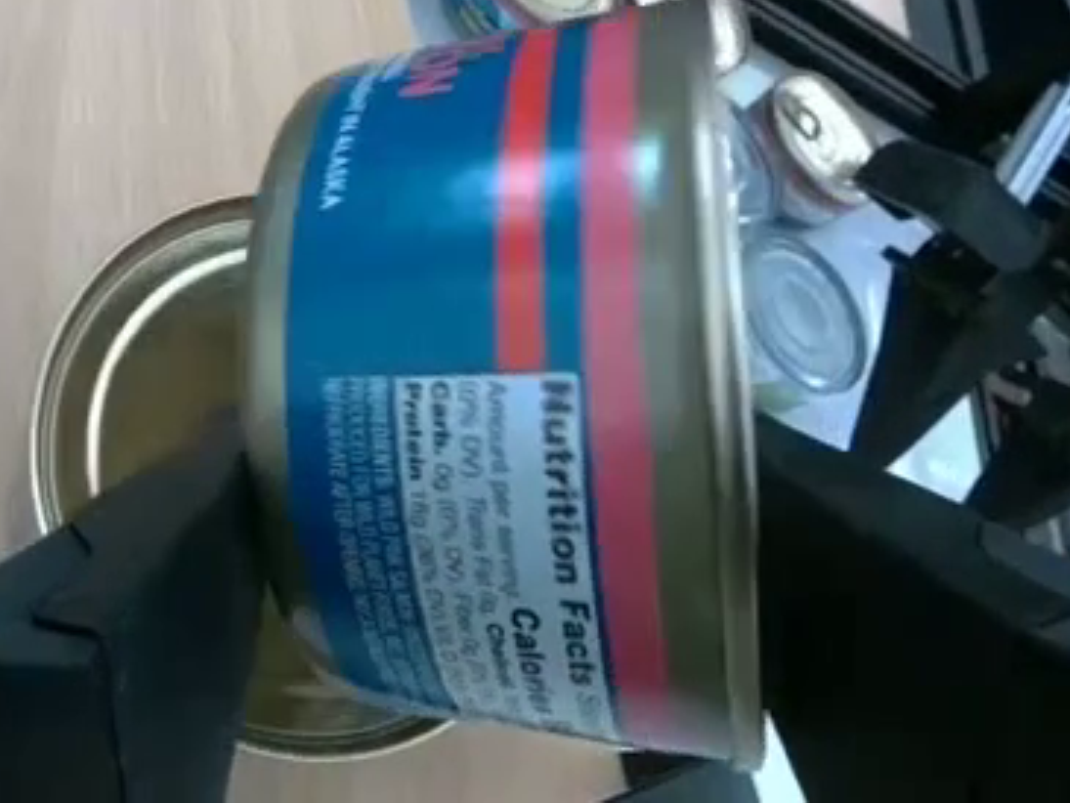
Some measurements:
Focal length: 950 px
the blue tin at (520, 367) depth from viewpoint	0.08 m
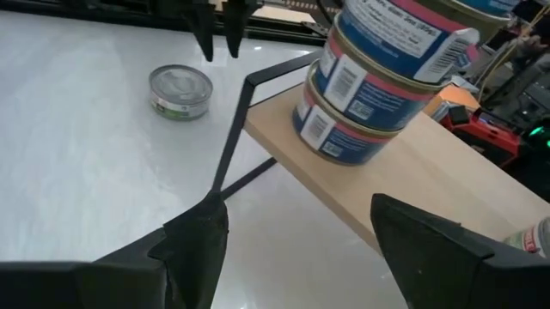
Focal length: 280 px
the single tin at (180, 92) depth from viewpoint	0.40 m
